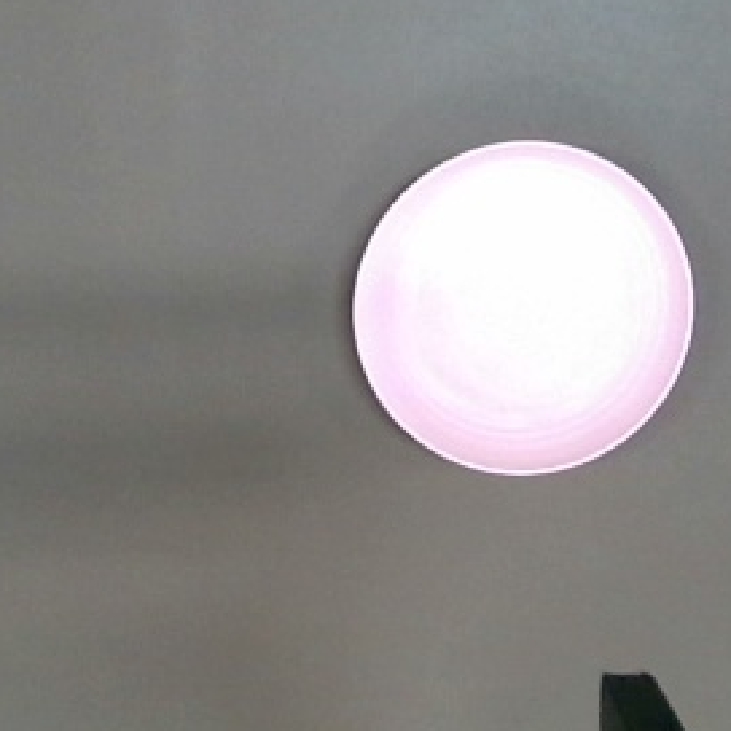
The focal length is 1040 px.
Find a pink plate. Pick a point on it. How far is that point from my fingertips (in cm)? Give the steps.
Where the fingertips would meet: pixel (295, 694), depth ≈ 16.4 cm
Pink plate: pixel (522, 310), depth ≈ 62.0 cm
Forward = object depth - fingertip depth = 62.0 - 16.4 = 45.6 cm
Right of the fingertips ≈ 10.5 cm
Down from the fingertips ≈ -6.3 cm
Total distance = √(forward² + right² + down²) = √(45.6² + 10.5² + (-6.3)²) = 47.2 cm
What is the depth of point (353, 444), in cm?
64.3
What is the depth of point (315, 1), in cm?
59.7
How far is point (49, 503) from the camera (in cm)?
65.7
